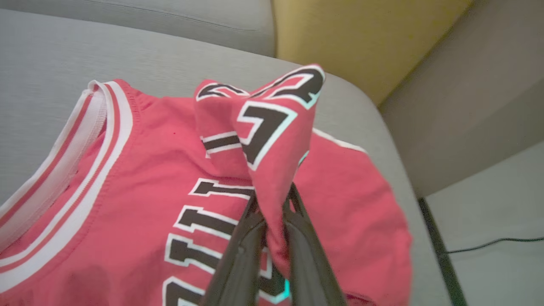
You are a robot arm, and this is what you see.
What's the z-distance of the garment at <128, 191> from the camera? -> 17.4 cm
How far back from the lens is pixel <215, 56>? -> 32.1 cm
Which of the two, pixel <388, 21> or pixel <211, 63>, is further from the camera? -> pixel <388, 21>
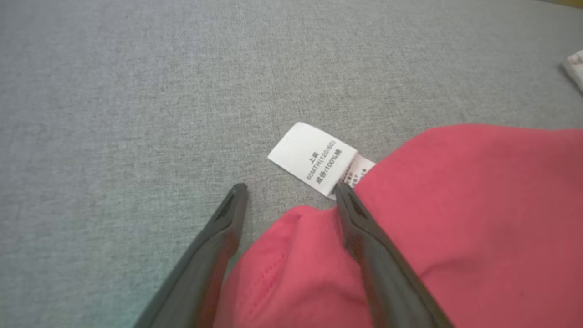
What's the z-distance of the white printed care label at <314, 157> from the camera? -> 10.4 cm
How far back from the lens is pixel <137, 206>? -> 9.1 cm
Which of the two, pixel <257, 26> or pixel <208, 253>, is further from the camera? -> pixel <257, 26>
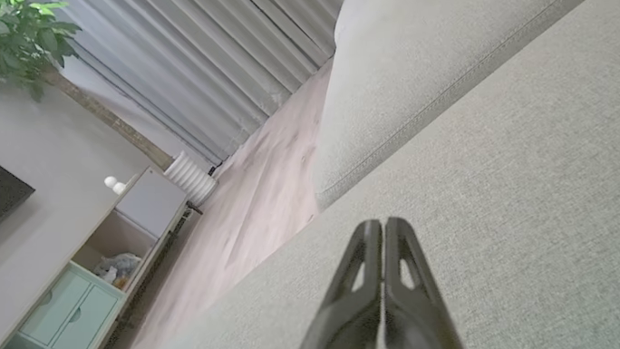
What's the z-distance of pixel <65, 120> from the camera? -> 345.1 cm
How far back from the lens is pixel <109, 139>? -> 361.2 cm
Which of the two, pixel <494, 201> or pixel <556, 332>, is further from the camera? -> pixel <494, 201>
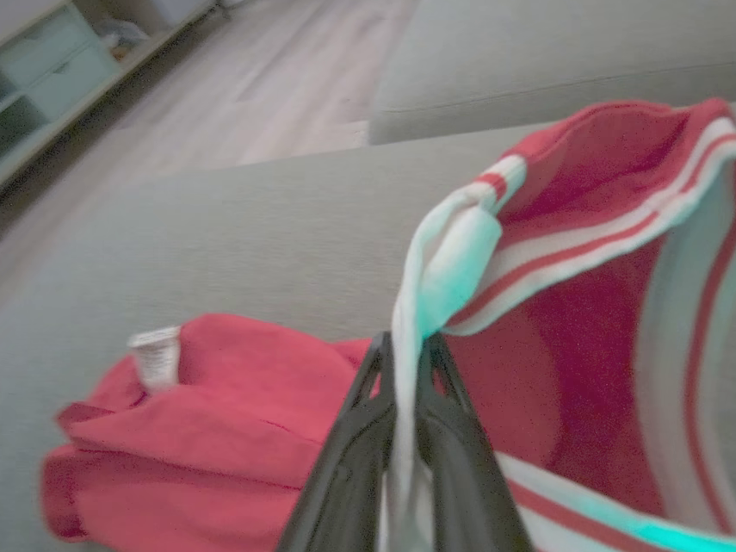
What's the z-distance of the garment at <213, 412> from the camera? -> 22.2 cm
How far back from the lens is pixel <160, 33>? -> 243.3 cm
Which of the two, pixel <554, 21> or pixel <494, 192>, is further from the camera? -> pixel <554, 21>
